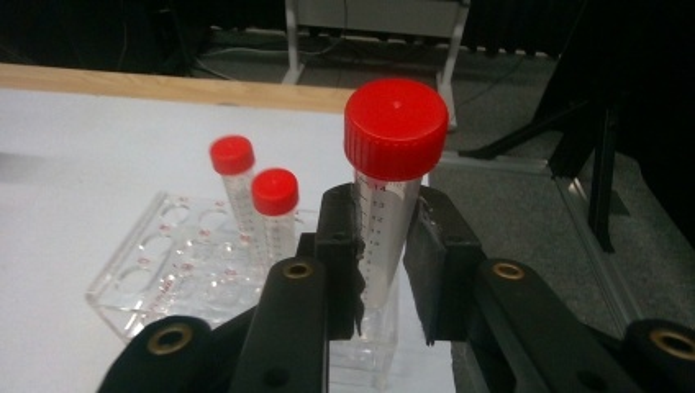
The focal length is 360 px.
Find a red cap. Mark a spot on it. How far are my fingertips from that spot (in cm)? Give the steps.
Where the fingertips would meet: at (375, 216), depth ≈ 11.2 cm
Red cap: at (397, 113), depth ≈ 5.7 cm
Forward = object depth - fingertip depth = 5.7 - 11.2 = -5.5 cm
Right of the fingertips ≈ -0.1 cm
Down from the fingertips ≈ -2.0 cm
Straight-line distance = √(forward² + right² + down²) = √((-5.5)² + (-0.1)² + (-2.0)²) = 5.9 cm
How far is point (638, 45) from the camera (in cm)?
94.8
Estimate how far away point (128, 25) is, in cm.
139.6
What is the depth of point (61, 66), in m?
1.36
